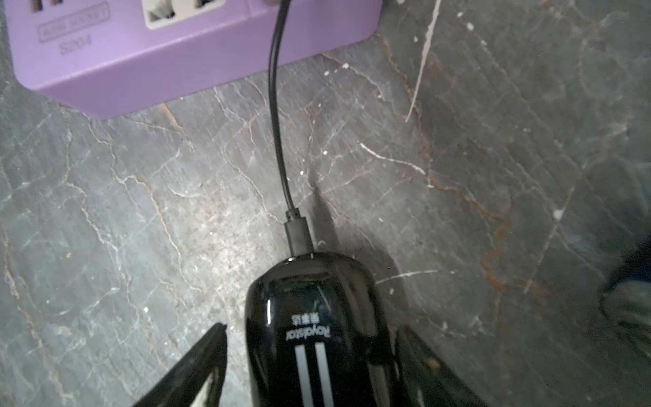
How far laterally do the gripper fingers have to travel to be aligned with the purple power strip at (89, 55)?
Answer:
91 mm left
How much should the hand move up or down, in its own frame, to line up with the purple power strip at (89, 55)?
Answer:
97 mm up
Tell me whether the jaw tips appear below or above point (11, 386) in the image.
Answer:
above
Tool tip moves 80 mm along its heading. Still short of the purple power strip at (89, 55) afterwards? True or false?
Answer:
false
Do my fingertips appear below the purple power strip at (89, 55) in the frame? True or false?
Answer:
true
